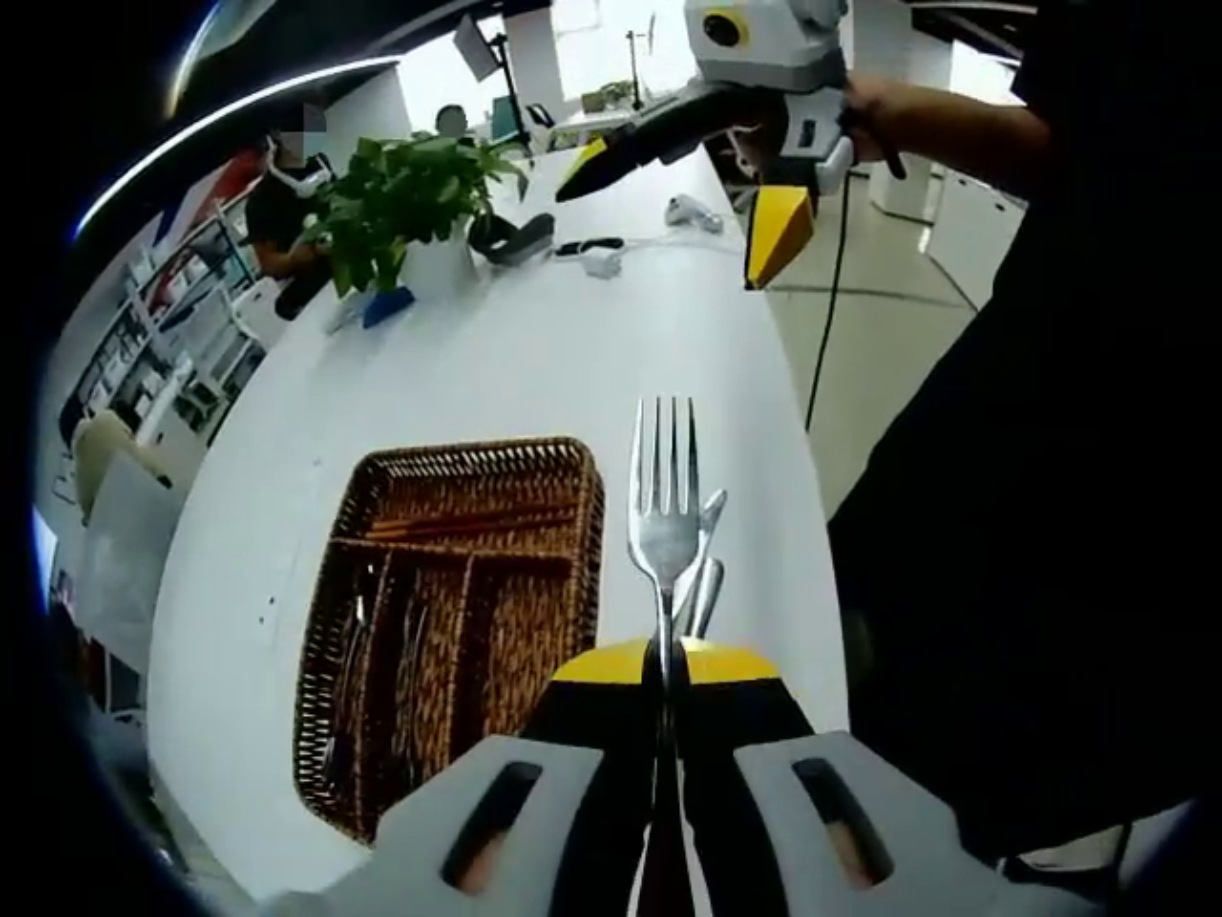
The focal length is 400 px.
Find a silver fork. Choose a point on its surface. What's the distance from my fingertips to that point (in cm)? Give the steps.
Where the fingertips would meet: pixel (639, 624), depth ≈ 12.4 cm
Silver fork: pixel (663, 514), depth ≈ 13.5 cm
Forward = object depth − fingertip depth = 13.5 − 12.4 = 1.1 cm
Right of the fingertips ≈ 0.8 cm
Down from the fingertips ≈ -3.5 cm
Distance = √(forward² + right² + down²) = √(1.1² + 0.8² + (-3.5)²) = 3.8 cm
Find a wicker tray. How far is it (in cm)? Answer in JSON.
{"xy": [499, 577], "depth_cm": 29.5}
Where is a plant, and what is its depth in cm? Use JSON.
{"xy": [405, 191], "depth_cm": 39.0}
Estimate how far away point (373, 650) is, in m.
0.23
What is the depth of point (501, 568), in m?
0.29
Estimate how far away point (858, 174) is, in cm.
290.0
